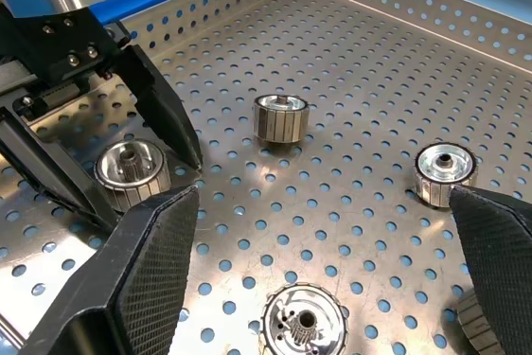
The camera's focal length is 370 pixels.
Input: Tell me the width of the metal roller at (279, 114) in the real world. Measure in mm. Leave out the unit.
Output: 34
